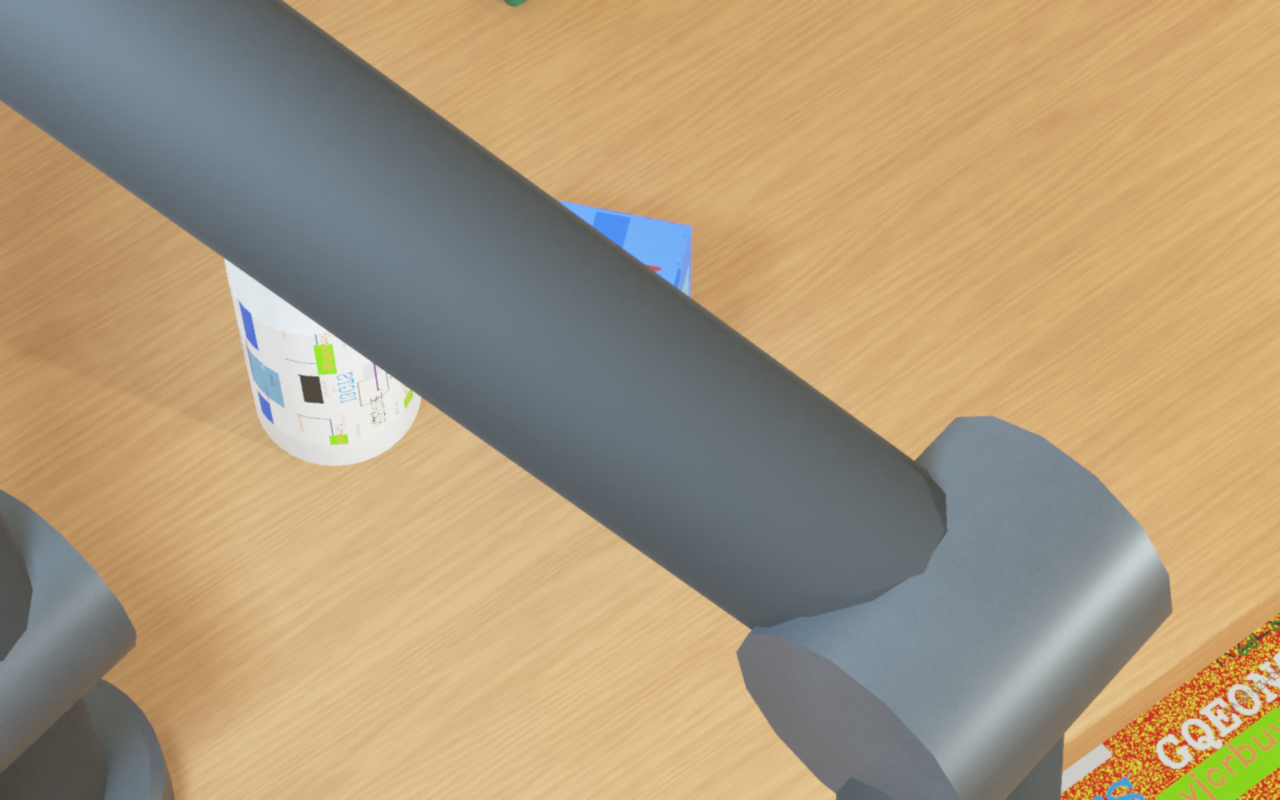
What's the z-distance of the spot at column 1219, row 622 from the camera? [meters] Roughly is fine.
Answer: Roughly 1.11 metres.
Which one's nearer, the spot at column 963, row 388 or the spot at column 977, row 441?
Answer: The spot at column 977, row 441.
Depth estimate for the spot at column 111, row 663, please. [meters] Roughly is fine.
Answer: Roughly 0.97 metres.
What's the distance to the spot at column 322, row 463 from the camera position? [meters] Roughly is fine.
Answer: Roughly 1.14 metres.
